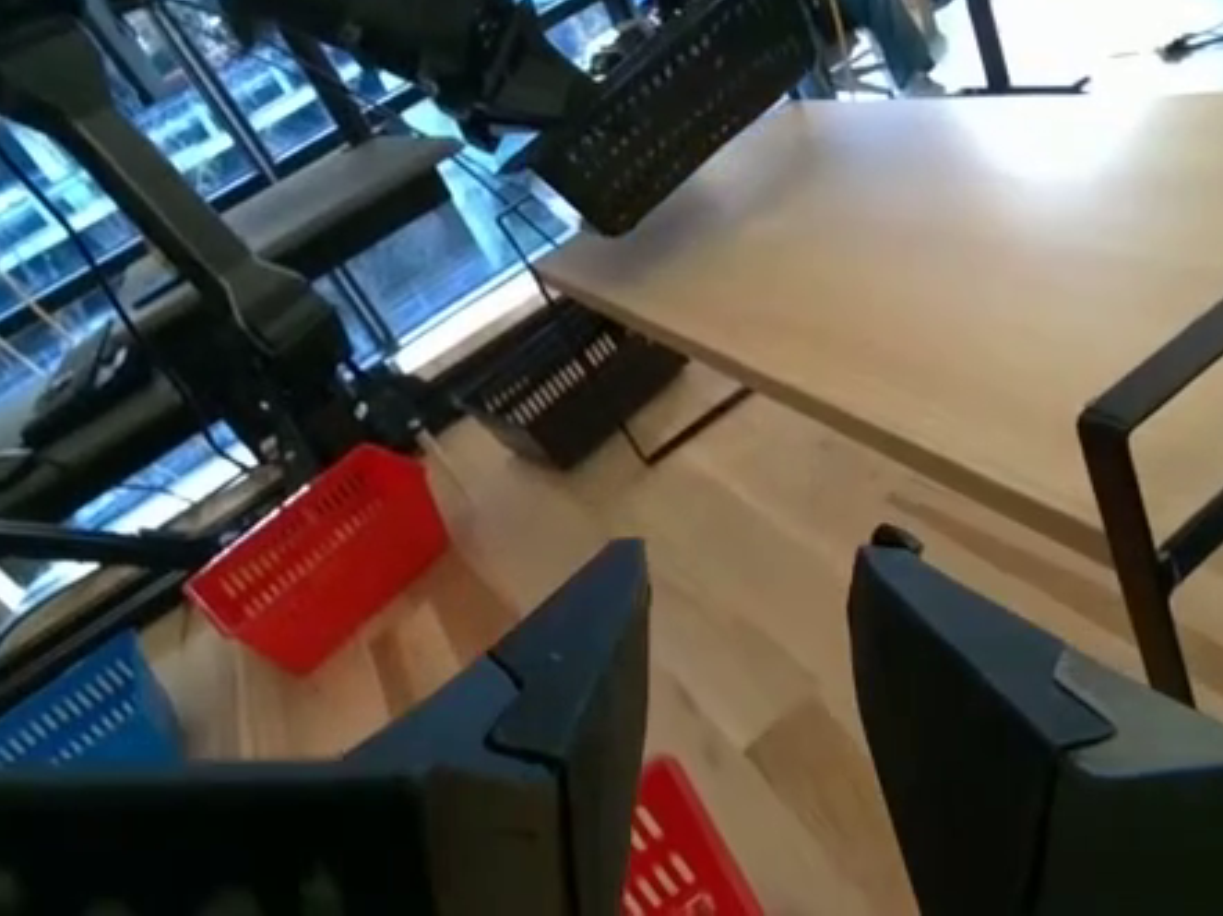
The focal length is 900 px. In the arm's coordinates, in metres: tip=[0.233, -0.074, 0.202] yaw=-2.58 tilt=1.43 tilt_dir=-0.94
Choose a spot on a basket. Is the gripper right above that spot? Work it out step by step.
Basket: pixel (682, 73)
Spot straight below the gripper: (923, 897)
Gap right in the picture ≈ -0.007 m
Gap up in the picture ≈ 0.411 m
Picture right, in the arm's axes = (cos(yaw), sin(yaw)) = (cos(-2.58), sin(-2.58)) = (-0.846, -0.533)
Picture up, in the arm's axes = (-sin(yaw), cos(yaw)) = (0.533, -0.846)
Move = gap right · picture right + gap up · picture up = -0.007 · (-0.846, -0.533) + 0.411 · (0.533, -0.846) = (0.225, -0.344) m
New position = tip + move = (0.233, -0.074) + (0.225, -0.344) = (0.458, -0.418) m
Length of the move = √(0.225² + (-0.344)²) = 0.411 m
Lined up (within 0.02 m)? 0.411 ≥ 0.02, so no
